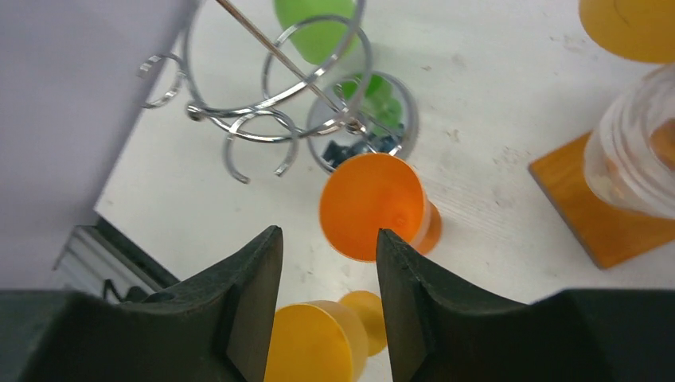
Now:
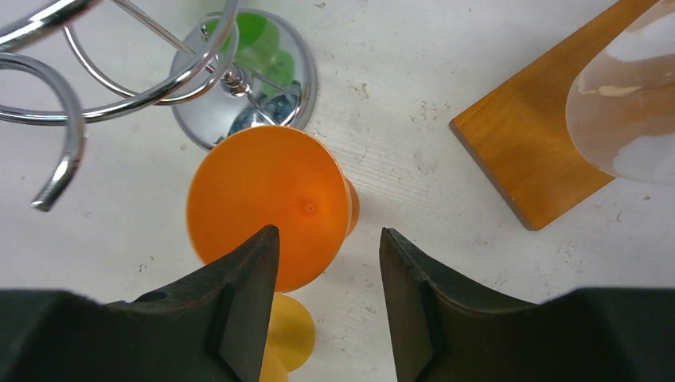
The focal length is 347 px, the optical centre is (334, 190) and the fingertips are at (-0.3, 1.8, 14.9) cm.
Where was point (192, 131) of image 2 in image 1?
[319, 158]
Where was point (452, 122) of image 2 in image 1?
[530, 166]
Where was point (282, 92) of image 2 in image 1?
[389, 133]
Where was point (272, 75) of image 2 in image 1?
[383, 119]
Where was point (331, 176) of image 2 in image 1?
[417, 197]
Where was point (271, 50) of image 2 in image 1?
[383, 100]
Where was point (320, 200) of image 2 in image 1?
[409, 216]
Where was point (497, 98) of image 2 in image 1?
[573, 148]
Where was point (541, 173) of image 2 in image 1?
[613, 217]
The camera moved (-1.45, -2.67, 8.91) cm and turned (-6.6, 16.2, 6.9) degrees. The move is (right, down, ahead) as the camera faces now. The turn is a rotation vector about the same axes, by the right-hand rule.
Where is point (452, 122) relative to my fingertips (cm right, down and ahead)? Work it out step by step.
In image 1: (530, 166)
Lens distortion: small
With the camera's turn undone = (530, 166) rotated by (6.6, -16.2, -6.9) degrees = (412, 114)
Disparity in x = 412 − 452 = -40 px
Pixels from centre = 412 − 334 = 78 px
Depth = (focal length × move right − pixels from centre × move ahead) / disparity = (347 × (-1.45) − 78 × 8.91) / (-40) = (-503.15 − 694.98) / (-40) = -1198.13 / (-40) = 30.0 cm
Right of the camera = (x − centre x) × depth / focal length = (452 − 334) × 30.0 / 347 = 10.2 cm
Down from the camera = (y − centre y) × depth / focal length = (122 − 190) × 30.0 / 347 = -5.9 cm
Offset = (right, down, depth) − fingertips = (10.2, -5.9, 30.0) − (-0.3, 1.8, 14.9) = (10.5, -7.7, 15.1) cm
Between the fingers? no
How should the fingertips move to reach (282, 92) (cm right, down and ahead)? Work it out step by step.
In image 1: (389, 133)
Lens distortion: small
With the camera's turn undone = (389, 133) rotated by (6.6, -16.2, -6.9) degrees = (281, 91)
Disparity in x = 281 − 282 = -1 px, too small to triangulate
Depth by eye ≈ 32.8 cm
Right of the camera = (x − centre x) × depth / focal length = (282 − 334) × 32.8 / 347 = -4.9 cm
Down from the camera = (y − centre y) × depth / focal length = (92 − 190) × 32.8 / 347 = -9.3 cm
Offset = (right, down, depth) − fingertips = (-4.9, -9.3, 32.8) − (-0.3, 1.8, 14.9) = (-4.6, -11.1, 17.9) cm
Between the fingers? no
